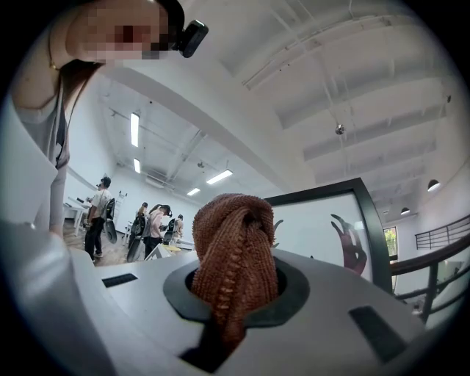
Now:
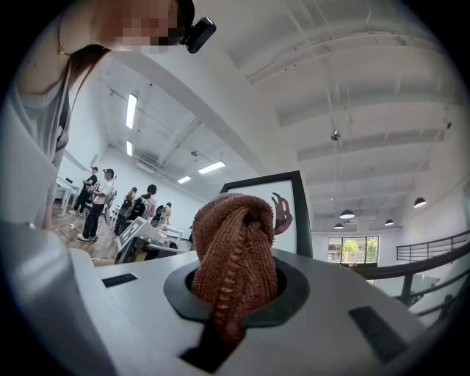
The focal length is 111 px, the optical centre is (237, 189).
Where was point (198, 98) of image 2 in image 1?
[198, 109]
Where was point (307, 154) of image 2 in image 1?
[313, 152]
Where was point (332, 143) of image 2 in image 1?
[337, 137]
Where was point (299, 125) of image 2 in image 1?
[302, 124]
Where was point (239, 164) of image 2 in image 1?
[246, 171]
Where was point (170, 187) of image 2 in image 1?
[180, 200]
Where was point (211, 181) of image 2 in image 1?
[221, 191]
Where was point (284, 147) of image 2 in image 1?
[290, 148]
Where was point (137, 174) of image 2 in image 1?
[147, 190]
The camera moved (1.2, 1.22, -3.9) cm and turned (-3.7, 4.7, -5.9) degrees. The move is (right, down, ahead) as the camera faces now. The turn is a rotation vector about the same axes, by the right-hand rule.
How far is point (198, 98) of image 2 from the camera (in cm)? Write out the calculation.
In image 1: (198, 109)
Lens distortion: too large to triangulate
Estimated depth ≈ 87.1 cm
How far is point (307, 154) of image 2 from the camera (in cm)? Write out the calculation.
In image 1: (313, 152)
Lens distortion: too large to triangulate
Estimated depth ≈ 320.2 cm
